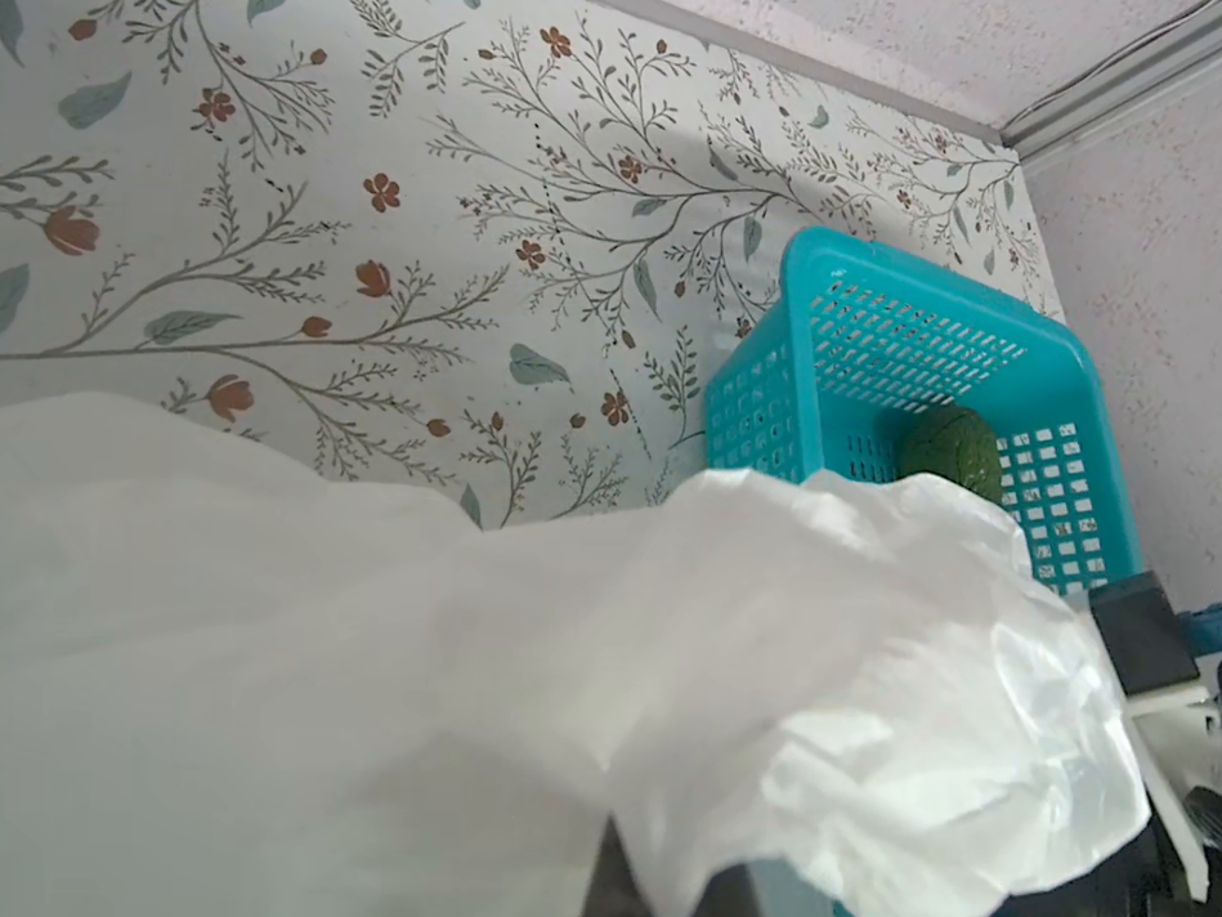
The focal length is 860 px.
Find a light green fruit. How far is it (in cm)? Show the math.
Location: (950, 447)
Edge pixels: (907, 434), (999, 461)
Span in pixels = √((999 − 907)² + (461 − 434)²) = 96 px
Physical span ≈ 5.6 cm
Distance from the camera = focal length × physical span / span in pixels = 860 × 5.6 / 96 = 50.2 cm
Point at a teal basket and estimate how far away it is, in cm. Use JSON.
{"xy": [882, 339], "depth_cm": 46.0}
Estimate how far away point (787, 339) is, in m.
0.369
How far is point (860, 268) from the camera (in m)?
0.397
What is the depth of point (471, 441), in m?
0.365
